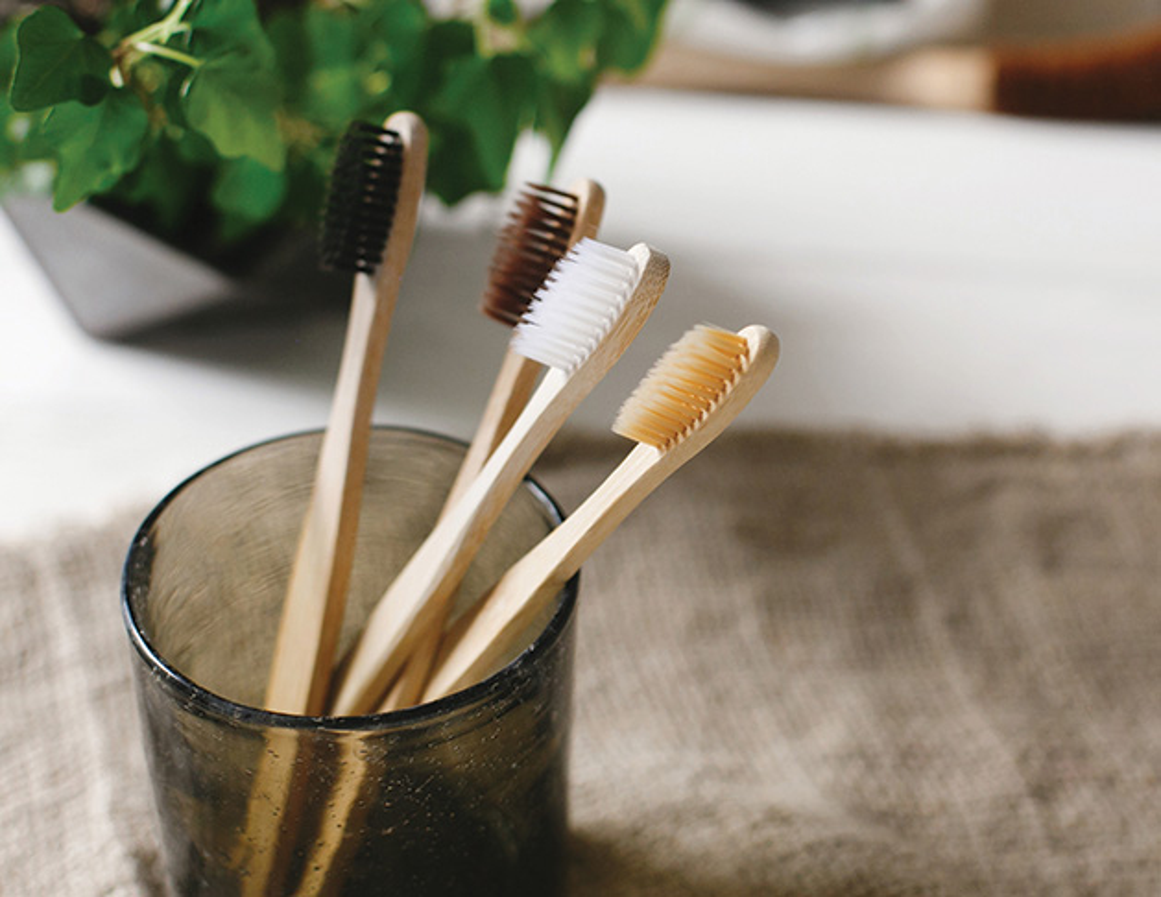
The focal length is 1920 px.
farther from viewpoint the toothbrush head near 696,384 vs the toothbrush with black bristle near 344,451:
the toothbrush with black bristle
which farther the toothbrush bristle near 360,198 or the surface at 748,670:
the surface at 748,670
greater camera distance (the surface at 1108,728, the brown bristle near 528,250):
the surface at 1108,728
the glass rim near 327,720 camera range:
13 inches
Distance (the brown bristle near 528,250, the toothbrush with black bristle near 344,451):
2 inches
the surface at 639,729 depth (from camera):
19 inches
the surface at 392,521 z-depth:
16 inches
